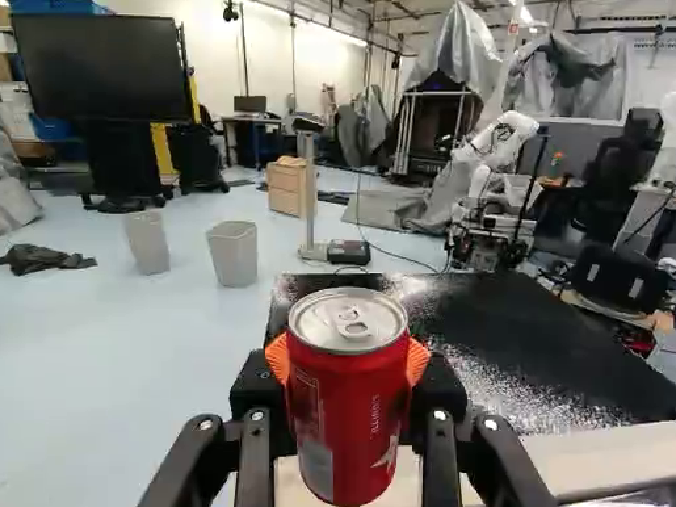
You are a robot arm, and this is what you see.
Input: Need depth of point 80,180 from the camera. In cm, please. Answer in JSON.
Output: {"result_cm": 487.9}
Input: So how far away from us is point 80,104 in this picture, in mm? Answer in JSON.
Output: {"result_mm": 3187}
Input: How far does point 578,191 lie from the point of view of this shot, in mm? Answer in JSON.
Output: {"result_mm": 2323}
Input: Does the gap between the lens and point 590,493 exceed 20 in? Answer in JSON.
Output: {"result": false}
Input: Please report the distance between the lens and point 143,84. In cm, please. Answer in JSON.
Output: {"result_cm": 317.2}
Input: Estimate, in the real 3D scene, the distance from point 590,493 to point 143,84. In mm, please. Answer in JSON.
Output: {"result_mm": 3986}
